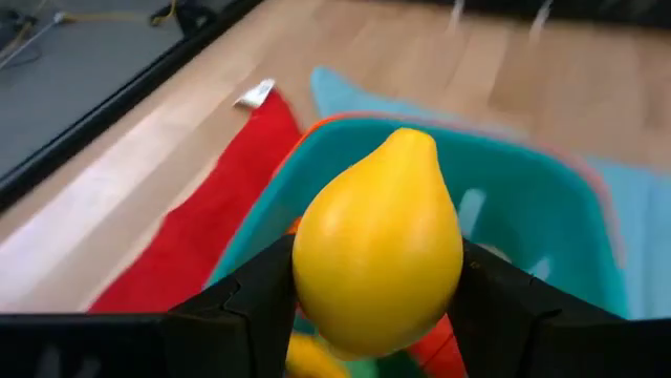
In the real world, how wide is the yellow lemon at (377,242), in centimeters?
That'd be about 4.1 cm.
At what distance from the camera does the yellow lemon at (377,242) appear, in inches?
The camera is 2.8 in from the yellow lemon at (377,242).
